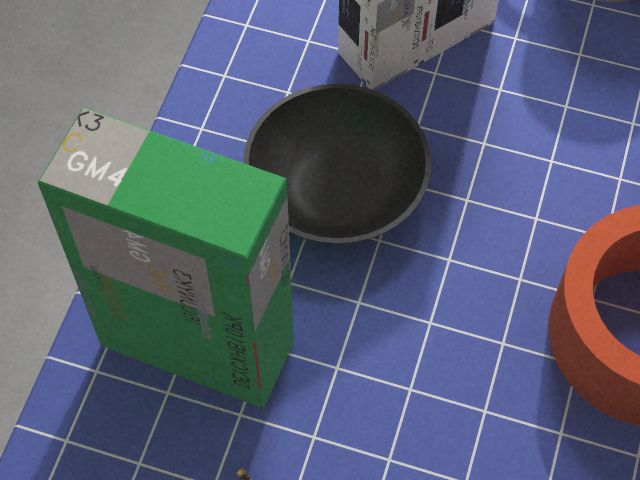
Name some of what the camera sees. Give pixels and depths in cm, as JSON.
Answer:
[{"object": "box", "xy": [176, 253], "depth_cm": 50.7}]

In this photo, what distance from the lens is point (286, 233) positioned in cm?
53.8

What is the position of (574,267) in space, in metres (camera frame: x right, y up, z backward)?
(0.128, -0.014, -0.617)

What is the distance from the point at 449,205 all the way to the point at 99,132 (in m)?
0.243

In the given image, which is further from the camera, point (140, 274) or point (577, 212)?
point (577, 212)

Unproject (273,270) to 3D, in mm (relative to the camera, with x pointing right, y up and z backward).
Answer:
(-20, -13, -539)

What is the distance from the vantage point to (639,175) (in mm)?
699

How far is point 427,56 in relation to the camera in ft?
2.405

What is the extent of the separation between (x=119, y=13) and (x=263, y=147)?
1.182 m

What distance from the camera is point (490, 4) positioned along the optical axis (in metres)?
0.730

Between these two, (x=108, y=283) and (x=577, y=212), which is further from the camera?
(x=577, y=212)

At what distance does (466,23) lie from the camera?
0.730 m

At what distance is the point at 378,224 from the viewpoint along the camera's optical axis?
670 millimetres

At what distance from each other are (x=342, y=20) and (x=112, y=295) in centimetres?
22.9

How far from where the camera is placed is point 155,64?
1.759 meters

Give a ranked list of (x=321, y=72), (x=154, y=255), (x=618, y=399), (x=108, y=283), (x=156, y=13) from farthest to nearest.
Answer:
(x=156, y=13)
(x=321, y=72)
(x=618, y=399)
(x=108, y=283)
(x=154, y=255)

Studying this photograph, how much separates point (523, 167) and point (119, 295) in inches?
10.04

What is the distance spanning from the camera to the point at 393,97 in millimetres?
725
